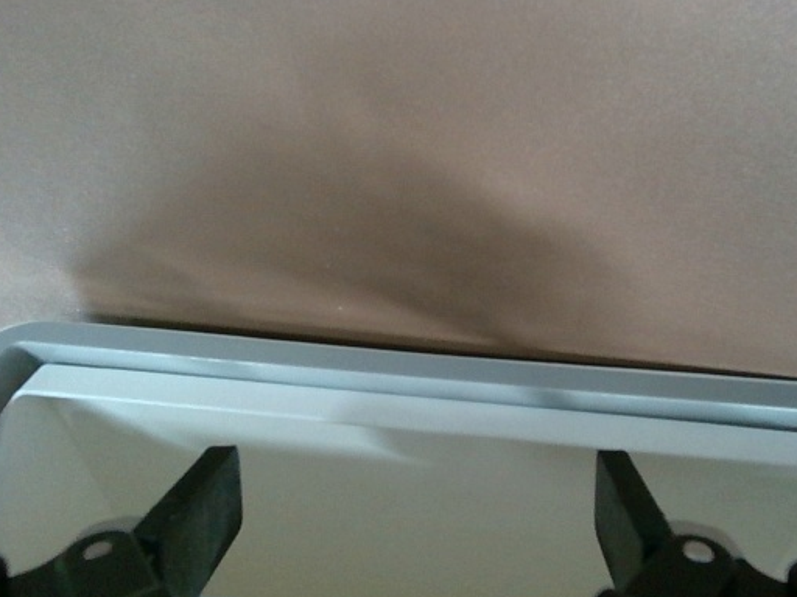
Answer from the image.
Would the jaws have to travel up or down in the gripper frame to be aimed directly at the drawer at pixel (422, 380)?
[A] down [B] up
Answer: B
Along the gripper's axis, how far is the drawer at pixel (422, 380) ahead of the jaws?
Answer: 18 mm
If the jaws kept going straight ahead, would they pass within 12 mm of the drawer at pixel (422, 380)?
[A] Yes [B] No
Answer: B
